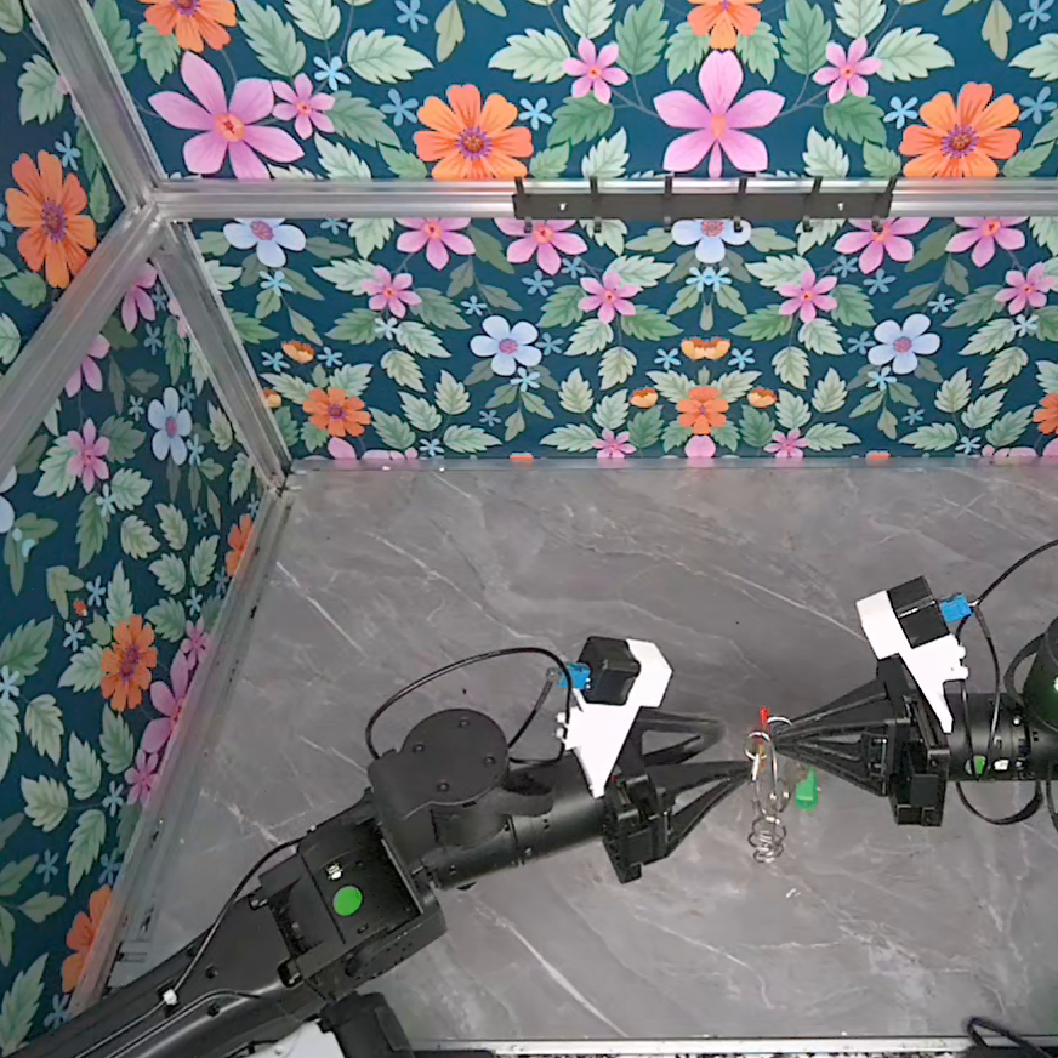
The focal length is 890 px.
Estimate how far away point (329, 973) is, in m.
0.48
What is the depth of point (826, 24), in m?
0.83
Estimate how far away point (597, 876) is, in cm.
88.0
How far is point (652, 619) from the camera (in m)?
1.07
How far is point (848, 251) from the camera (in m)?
1.02
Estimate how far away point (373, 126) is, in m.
0.90
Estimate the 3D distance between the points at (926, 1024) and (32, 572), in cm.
90.4
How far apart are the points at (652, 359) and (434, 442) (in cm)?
33.5
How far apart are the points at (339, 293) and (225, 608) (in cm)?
43.0
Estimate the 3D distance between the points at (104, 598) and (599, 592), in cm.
53.2
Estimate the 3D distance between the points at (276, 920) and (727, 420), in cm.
88.2
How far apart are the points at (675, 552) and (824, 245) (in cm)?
40.8
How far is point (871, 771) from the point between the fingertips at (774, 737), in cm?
6.6
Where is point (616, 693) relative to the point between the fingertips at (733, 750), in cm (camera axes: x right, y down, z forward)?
-7.5, -5.1, -7.9
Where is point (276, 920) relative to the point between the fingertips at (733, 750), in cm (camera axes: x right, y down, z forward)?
-25.7, 6.5, -11.6
